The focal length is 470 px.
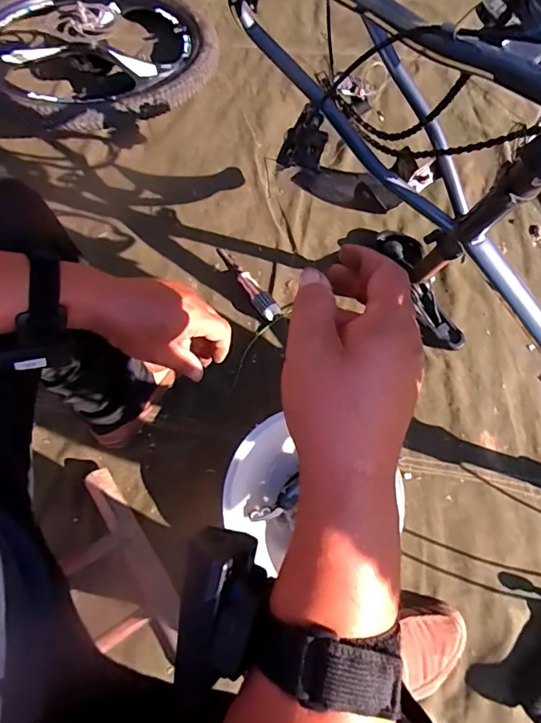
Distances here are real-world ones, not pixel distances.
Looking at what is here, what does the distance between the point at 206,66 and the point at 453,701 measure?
117.5 centimetres

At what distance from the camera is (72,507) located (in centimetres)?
83.8

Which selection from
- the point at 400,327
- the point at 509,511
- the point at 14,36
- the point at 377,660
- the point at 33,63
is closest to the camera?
the point at 377,660

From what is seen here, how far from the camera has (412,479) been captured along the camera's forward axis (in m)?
0.751

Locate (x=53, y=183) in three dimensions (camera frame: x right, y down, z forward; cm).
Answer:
(-46.4, -39.3, 101.8)

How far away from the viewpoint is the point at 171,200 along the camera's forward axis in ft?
3.142

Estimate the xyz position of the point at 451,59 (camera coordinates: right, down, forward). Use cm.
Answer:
(13.4, -22.3, 30.8)

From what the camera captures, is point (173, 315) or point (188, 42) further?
point (188, 42)

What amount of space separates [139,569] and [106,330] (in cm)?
47.8

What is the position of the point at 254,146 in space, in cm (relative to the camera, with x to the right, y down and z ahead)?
(-3.2, -45.4, 93.7)

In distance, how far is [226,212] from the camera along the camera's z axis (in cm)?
93.8

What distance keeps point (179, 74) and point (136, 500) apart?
82.1cm

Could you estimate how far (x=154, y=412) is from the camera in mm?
844

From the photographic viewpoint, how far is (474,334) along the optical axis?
0.785 metres

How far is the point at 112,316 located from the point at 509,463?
0.625m

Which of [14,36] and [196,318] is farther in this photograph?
[14,36]

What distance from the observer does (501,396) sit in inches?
29.92

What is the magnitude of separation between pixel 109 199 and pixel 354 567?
956 millimetres

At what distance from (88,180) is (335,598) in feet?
3.347

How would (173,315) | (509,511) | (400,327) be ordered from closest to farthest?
(400,327), (173,315), (509,511)

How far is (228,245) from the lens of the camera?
0.916 meters

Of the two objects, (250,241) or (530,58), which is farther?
(250,241)

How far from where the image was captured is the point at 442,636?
66.0 cm
